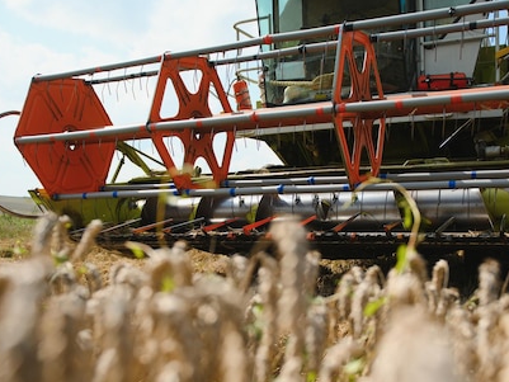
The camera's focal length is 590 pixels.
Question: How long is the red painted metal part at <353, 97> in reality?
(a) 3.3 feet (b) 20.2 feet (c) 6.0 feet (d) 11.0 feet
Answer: (a) 3.3 feet

